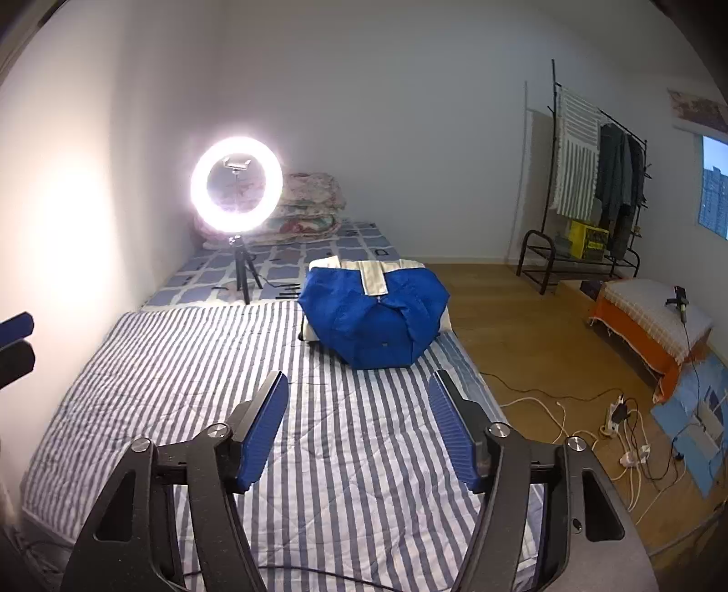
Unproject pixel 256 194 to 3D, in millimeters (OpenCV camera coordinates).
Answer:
(-280, -314, 737)

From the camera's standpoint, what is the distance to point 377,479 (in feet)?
1.11

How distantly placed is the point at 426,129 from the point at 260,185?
4.799 feet

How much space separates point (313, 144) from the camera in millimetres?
1593

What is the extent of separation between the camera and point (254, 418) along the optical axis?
0.279 ft

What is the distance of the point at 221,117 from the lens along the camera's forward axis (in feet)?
4.58

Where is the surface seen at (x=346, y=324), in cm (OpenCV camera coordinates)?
(-1.4, 3.9, 52.4)

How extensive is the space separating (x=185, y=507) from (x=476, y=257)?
231.6cm

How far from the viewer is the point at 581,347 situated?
1154 mm

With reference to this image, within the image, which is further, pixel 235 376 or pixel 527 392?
pixel 527 392

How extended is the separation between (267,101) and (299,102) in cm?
20.9

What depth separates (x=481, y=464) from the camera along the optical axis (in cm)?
6.5

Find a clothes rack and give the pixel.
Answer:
(549, 252)

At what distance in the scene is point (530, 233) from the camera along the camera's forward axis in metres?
1.74

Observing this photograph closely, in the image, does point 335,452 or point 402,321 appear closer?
point 335,452

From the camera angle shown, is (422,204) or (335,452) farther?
(422,204)

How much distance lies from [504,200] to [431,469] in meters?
2.20

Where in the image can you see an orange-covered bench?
(646, 314)

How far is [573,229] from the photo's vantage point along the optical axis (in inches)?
67.17
